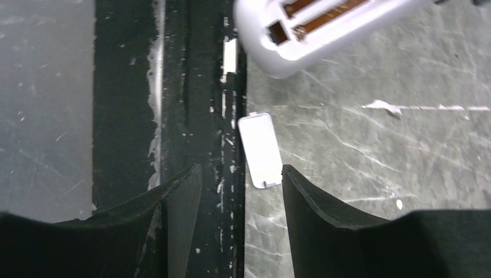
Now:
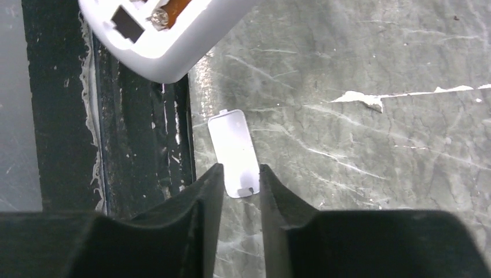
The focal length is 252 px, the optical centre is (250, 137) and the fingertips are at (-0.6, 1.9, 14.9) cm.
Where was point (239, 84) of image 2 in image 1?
[291, 83]
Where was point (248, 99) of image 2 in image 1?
[298, 97]
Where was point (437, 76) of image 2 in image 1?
[441, 96]
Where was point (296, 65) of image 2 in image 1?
[339, 74]
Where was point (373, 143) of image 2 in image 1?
[392, 142]
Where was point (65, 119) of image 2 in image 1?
[126, 94]
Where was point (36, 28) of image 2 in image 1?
[107, 7]
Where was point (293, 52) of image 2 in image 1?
[337, 63]
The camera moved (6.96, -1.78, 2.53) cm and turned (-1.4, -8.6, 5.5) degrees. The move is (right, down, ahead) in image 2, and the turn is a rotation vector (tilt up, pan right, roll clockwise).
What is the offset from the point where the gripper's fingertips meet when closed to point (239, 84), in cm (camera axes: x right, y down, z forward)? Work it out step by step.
Match in image 1: (291, 83)
Lens distortion: small
Corrected for the turn = (291, 83) rotated by (1.4, 8.6, -5.5) degrees = (325, 69)
Parallax in x = 325 - 239 = 86 px
Pixels from centre = 325 - 250 = 75 px
Depth = (focal length * move right - pixels from centre * move ahead) / parallax = (252 * 6.96 - 75 * 2.53) / 86 = (1753.92 - 189.75) / 86 = 1564.17 / 86 = 18.2 cm
Right of the camera = (x - centre x) * depth / focal length = (239 - 250) * 18.2 / 252 = -0.8 cm
Down from the camera = (y - centre y) * depth / focal length = (84 - 137) * 18.2 / 252 = -3.8 cm
Offset = (right, down, depth) - fingertips = (-0.8, -3.8, 18.2) - (-0.6, 1.9, 14.9) = (-0.2, -5.7, 3.3) cm
If I closed now, would that point be between the fingertips? no
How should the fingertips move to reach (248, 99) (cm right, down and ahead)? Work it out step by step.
Match in image 1: (298, 97)
Lens distortion: small
Corrected for the turn = (298, 97) rotated by (1.4, 8.6, -5.5) degrees = (334, 82)
Parallax in x = 334 - 248 = 86 px
Pixels from centre = 334 - 250 = 84 px
Depth = (focal length * move right - pixels from centre * move ahead) / parallax = (252 * 6.96 - 84 * 2.53) / 86 = (1753.92 - 212.52) / 86 = 1541.4 / 86 = 17.9 cm
Right of the camera = (x - centre x) * depth / focal length = (248 - 250) * 17.9 / 252 = -0.1 cm
Down from the camera = (y - centre y) * depth / focal length = (99 - 137) * 17.9 / 252 = -2.7 cm
Offset = (right, down, depth) - fingertips = (-0.1, -2.7, 17.9) - (-0.6, 1.9, 14.9) = (0.5, -4.6, 3.0) cm
If I closed now, would that point be between the fingertips? no
